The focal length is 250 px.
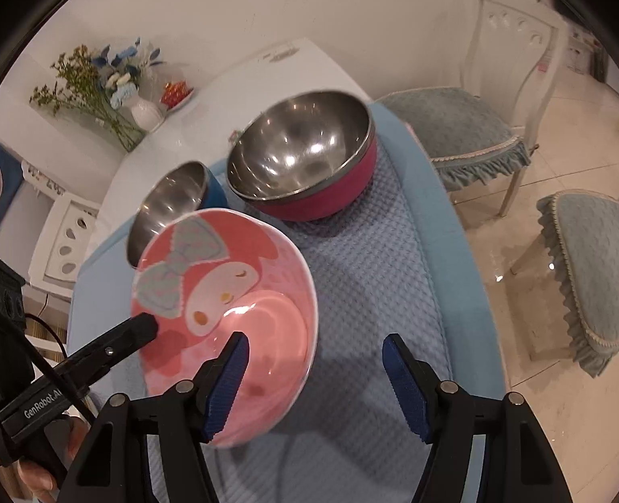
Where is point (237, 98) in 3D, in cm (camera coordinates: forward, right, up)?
(43.4, -15.0, 32.7)

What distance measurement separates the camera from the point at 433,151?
555 mm

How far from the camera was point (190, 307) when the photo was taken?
16.6 cm

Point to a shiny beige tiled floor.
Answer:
[569, 122]

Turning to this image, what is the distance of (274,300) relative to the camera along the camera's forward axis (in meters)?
0.175

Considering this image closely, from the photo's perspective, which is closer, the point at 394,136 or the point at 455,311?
the point at 455,311

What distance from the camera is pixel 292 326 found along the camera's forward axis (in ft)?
0.538

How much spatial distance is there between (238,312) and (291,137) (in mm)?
154

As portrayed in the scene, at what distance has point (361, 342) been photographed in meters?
0.146

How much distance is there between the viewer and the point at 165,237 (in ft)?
0.487

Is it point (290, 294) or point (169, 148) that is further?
point (169, 148)

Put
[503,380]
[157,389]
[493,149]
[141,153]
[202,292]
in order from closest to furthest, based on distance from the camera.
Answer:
[503,380], [157,389], [202,292], [493,149], [141,153]

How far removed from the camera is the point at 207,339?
170 mm

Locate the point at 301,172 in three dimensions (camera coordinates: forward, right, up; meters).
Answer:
(0.205, -0.007, 0.069)

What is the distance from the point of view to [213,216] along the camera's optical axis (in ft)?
0.484

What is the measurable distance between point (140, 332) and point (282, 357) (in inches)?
3.79

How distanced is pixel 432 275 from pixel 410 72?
928 millimetres

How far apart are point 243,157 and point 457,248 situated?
0.579 feet
